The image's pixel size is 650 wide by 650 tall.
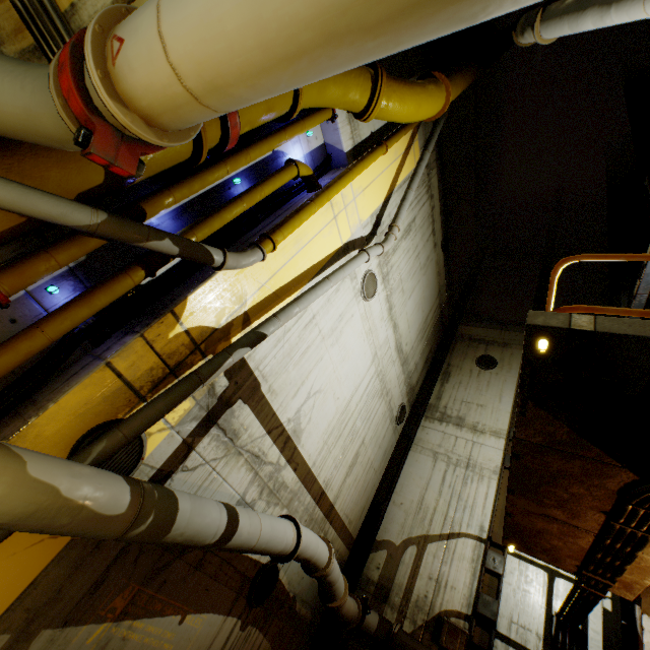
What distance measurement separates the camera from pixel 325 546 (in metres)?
5.96

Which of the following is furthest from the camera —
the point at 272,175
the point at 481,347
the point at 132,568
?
the point at 481,347

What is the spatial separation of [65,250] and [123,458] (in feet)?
7.90

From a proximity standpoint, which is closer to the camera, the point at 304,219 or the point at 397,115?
the point at 304,219

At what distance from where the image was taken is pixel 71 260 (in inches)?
130

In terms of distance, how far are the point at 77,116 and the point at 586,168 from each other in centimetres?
3152

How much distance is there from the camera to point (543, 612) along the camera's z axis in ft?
25.6

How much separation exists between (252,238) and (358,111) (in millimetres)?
3556

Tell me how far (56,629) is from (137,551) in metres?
0.91

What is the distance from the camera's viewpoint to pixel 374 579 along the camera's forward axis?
9.26m

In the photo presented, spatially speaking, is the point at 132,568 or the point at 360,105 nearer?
the point at 132,568

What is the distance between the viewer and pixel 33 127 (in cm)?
216

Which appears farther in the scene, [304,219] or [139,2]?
[304,219]

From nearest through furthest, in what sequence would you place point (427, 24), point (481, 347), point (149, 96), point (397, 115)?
point (427, 24) → point (149, 96) → point (397, 115) → point (481, 347)

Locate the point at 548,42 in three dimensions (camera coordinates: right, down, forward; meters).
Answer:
(4.22, -5.33, 6.13)

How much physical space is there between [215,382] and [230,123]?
3536 millimetres

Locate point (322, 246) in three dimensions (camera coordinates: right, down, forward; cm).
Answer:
(-5, -162, 668)

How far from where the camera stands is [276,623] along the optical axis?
7.02 m

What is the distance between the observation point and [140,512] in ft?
9.45

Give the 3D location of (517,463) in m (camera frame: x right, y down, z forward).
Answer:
(2.78, 2.00, 4.69)

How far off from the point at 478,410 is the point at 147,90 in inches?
525

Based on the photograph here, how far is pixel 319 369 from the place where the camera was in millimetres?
7160

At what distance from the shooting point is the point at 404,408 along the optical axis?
12.1 metres
